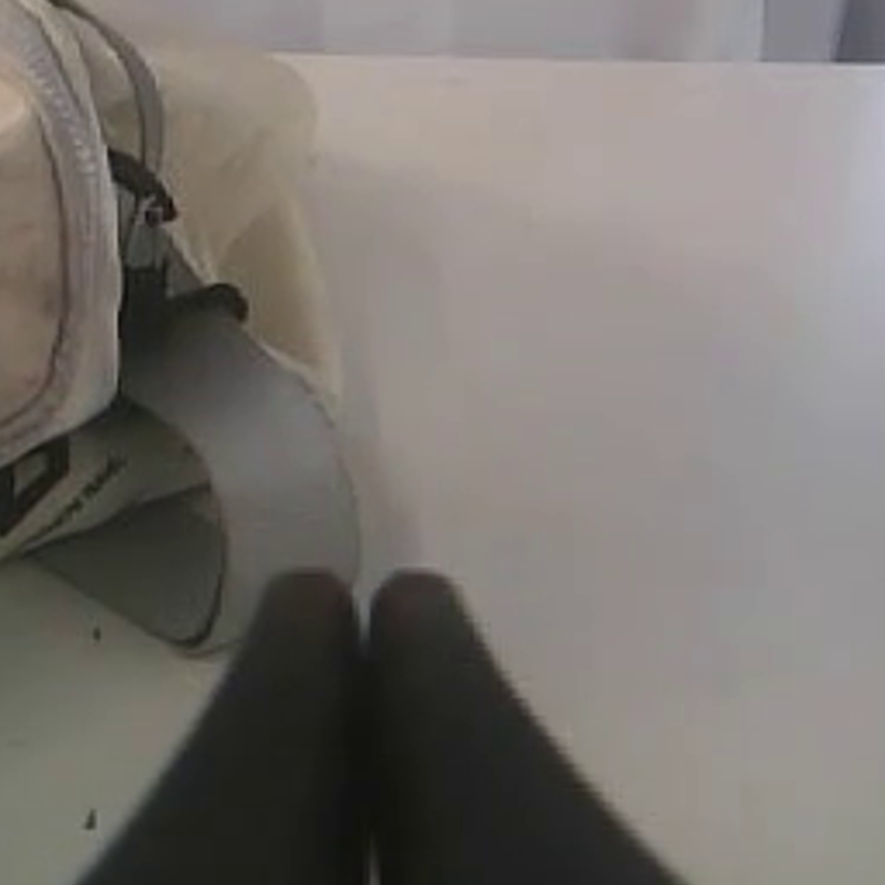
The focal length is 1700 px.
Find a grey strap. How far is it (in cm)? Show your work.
Pixel: (181, 572)
Opposite edges: (158, 635), (290, 372)
Size in the image = sqrt((290 - 158)^2 + (635 - 372)^2) = 294 px
True size: about 7.5 cm
Distance from the camera = focal length * true size / size in the image = 1700 * 7.5 / 294 = 43.4 cm
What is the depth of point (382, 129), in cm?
68.2
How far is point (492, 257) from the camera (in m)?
0.587
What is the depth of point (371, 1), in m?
0.738
